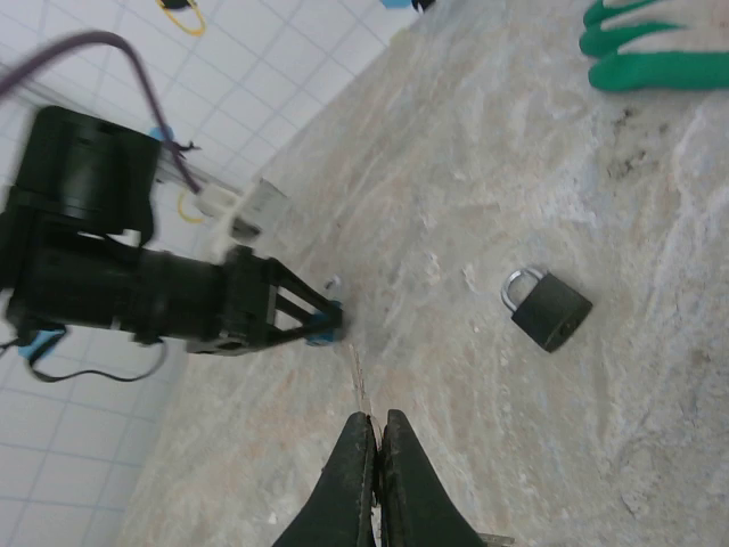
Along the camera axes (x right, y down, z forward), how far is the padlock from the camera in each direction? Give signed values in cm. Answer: [9.0, 1.8, 21.8]
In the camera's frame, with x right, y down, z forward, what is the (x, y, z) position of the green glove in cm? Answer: [14.4, -11.9, 22.6]
